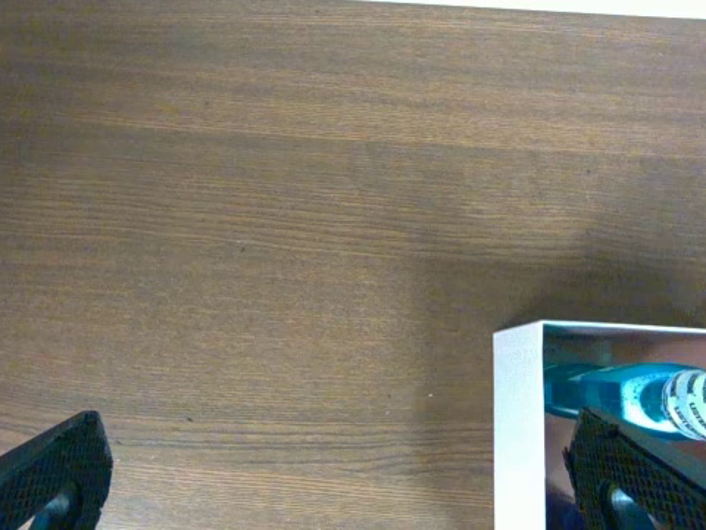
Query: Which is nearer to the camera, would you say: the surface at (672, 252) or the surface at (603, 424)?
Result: surface at (603, 424)
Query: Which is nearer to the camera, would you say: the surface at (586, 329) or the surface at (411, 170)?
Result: surface at (586, 329)
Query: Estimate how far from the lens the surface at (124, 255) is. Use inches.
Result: 15.7
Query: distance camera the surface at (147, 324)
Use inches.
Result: 15.2
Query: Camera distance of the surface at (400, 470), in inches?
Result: 14.3
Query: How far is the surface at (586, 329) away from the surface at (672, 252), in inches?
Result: 6.3
